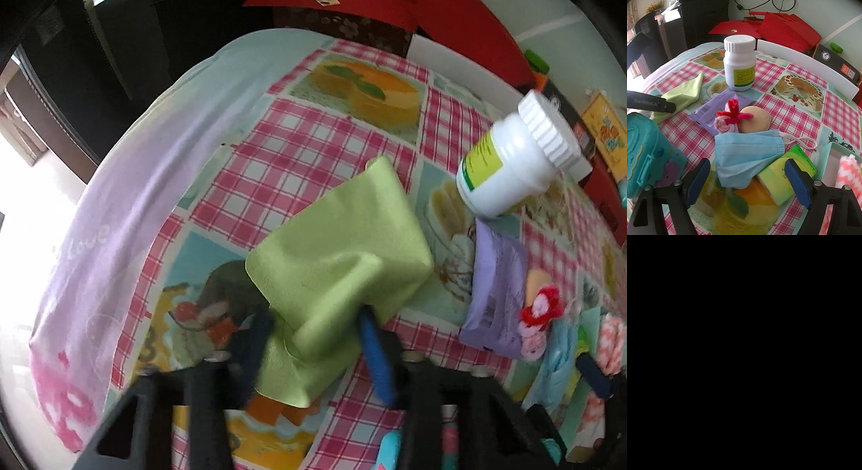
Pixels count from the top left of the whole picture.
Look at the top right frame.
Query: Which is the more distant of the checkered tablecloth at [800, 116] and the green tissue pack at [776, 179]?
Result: the checkered tablecloth
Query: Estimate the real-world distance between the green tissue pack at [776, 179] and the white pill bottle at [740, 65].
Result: 0.171 m
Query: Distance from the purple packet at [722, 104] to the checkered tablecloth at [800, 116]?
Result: 0.139 m
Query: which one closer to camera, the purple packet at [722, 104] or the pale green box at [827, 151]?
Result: the pale green box
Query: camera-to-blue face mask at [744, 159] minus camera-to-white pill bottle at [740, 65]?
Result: -0.068 m
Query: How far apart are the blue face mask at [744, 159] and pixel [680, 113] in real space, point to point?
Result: 0.152 m
